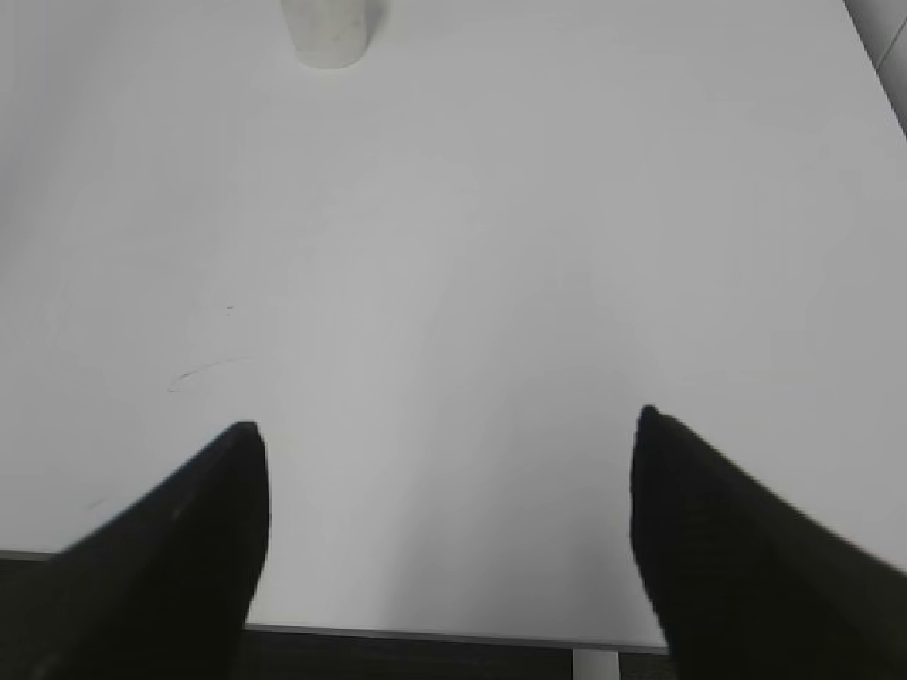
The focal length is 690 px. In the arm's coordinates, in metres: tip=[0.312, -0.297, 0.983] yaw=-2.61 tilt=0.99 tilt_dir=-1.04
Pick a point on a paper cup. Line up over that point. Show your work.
Paper cup: at (328, 31)
Spot straight below the gripper: (442, 640)
Error right in the picture ≈ -0.078 m
Error up in the picture ≈ 0.388 m
Picture right, in the arm's axes = (cos(yaw), sin(yaw)) = (cos(-2.61), sin(-2.61)) = (-0.862, -0.507)
Picture up, in the arm's axes = (-sin(yaw), cos(yaw)) = (0.507, -0.862)
Move = error right * picture right + error up * picture up = -0.078 * (-0.862, -0.507) + 0.388 * (0.507, -0.862) = (0.264, -0.295) m
New position = tip + move = (0.312, -0.297) + (0.264, -0.295) = (0.576, -0.592) m
Distance to move = sqrt(0.264^2 + (-0.295)^2) = 0.396 m
Lined up to begin with (within 0.02 m)? 0.396 >= 0.02, so no
